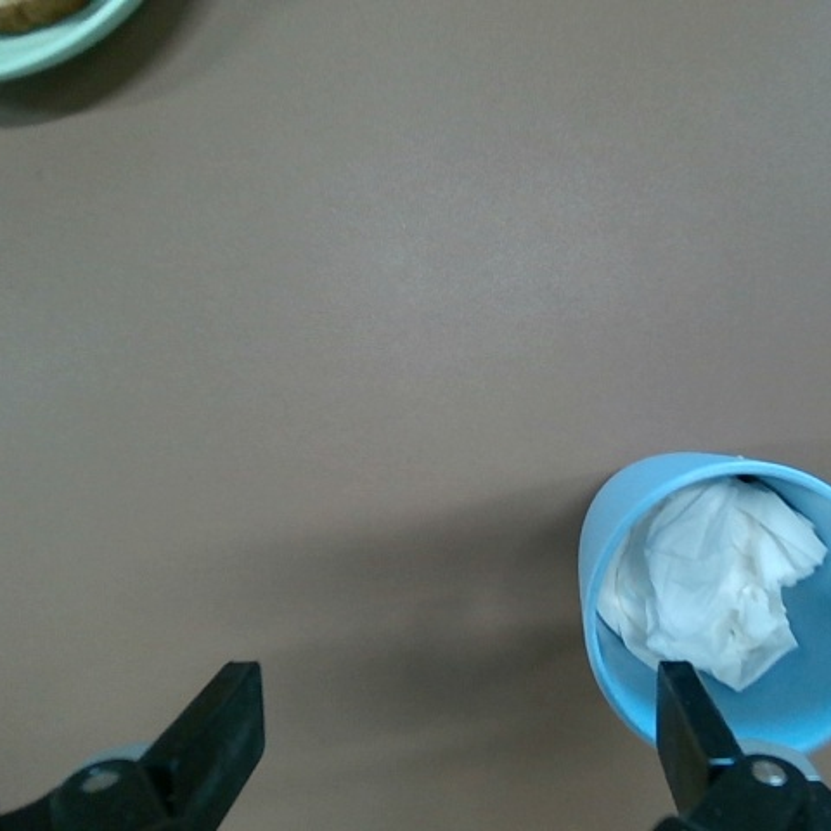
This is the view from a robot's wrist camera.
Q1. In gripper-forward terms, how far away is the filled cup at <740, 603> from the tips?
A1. I'd say 39 mm.

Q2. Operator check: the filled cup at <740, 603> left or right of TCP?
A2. Looks like right.

